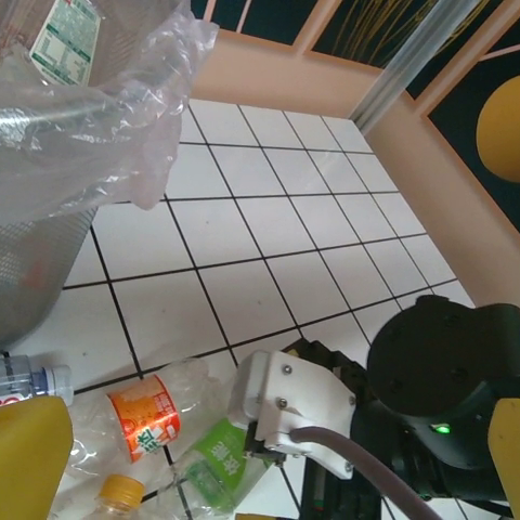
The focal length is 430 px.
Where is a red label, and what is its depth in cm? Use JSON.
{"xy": [144, 406], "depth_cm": 32.6}
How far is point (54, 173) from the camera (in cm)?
15.9
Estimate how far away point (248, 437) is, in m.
0.231
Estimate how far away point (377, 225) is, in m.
0.734
